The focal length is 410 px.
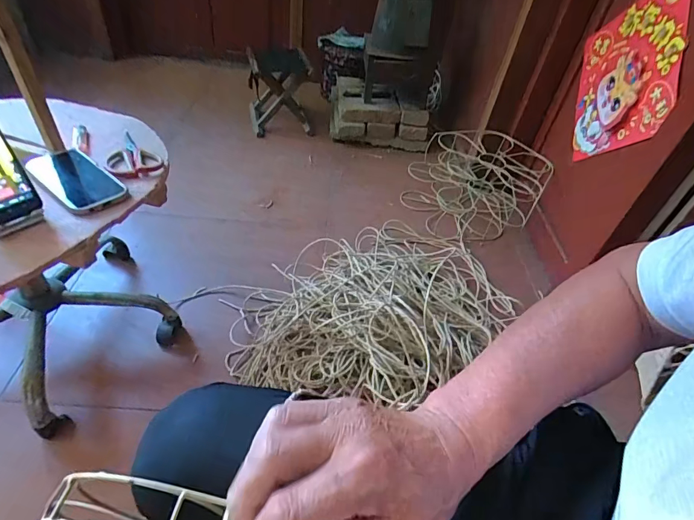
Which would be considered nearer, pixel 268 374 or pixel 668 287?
pixel 668 287

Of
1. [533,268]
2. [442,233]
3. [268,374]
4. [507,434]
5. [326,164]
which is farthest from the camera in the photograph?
[326,164]

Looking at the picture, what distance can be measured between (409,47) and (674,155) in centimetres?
90.0

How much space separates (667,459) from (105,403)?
0.867m

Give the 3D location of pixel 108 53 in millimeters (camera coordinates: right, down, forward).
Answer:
(-887, -770, 1530)

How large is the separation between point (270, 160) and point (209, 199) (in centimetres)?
31.4

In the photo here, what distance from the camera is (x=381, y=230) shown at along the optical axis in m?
1.228

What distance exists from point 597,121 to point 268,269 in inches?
36.11

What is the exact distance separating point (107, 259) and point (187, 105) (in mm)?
805

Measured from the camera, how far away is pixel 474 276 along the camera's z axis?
1.130m

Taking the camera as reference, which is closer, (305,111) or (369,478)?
(369,478)

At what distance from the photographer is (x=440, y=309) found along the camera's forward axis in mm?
977

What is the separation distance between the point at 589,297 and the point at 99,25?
176.2 centimetres

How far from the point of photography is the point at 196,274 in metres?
1.062

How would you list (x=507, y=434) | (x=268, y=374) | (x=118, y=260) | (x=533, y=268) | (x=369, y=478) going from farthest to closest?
(x=533, y=268) > (x=118, y=260) > (x=268, y=374) > (x=507, y=434) > (x=369, y=478)

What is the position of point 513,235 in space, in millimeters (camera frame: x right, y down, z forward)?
(478, -70, 1176)

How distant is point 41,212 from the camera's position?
0.546m

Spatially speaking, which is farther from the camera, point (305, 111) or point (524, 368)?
point (305, 111)

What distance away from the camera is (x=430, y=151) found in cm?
150.6

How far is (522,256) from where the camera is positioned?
3.797 feet

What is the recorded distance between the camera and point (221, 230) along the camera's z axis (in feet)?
3.763

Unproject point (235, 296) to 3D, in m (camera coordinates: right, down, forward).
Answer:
(-0.274, 0.089, 1.005)

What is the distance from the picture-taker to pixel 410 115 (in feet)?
5.138
